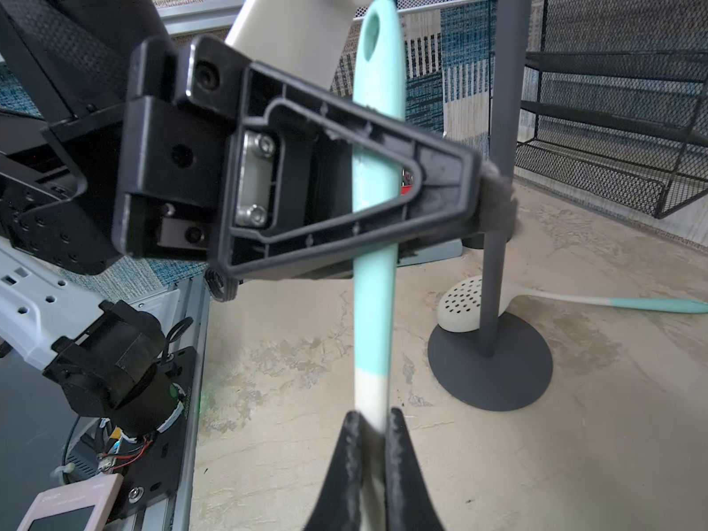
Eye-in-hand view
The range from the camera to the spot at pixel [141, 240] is 10.4 centimetres.
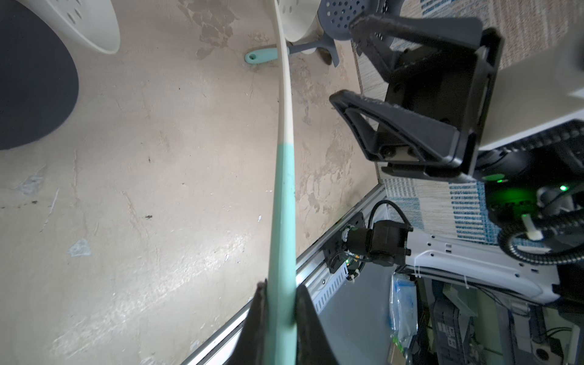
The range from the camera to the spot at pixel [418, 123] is 13.1 centimetres.
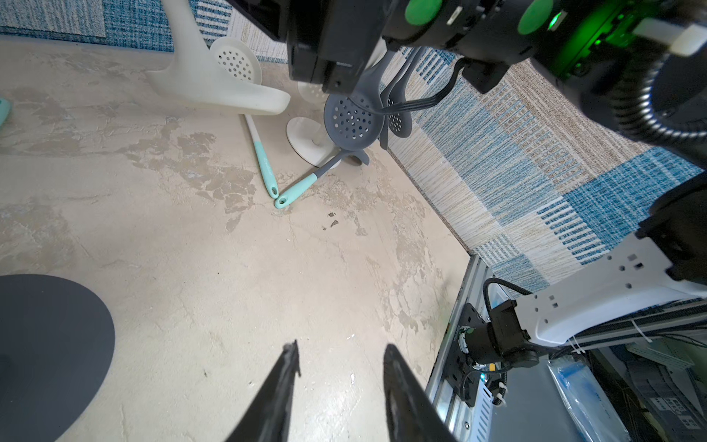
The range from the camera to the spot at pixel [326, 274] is 40.0 centimetres.
